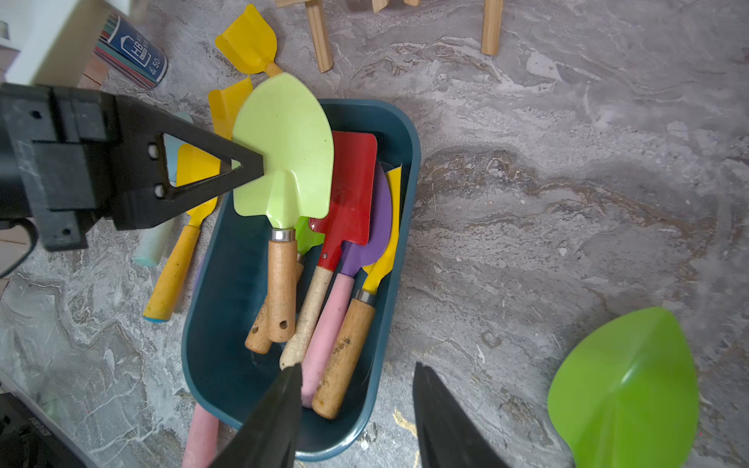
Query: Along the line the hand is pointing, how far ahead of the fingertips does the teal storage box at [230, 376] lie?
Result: 8.4 cm.
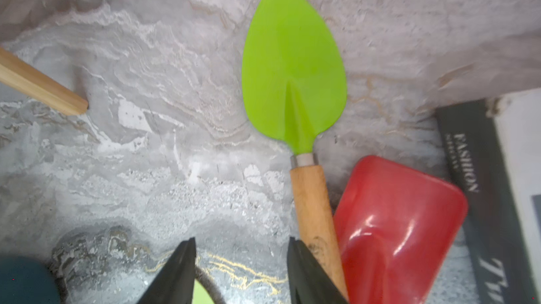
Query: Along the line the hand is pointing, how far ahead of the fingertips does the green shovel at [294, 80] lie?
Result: 9.2 cm.
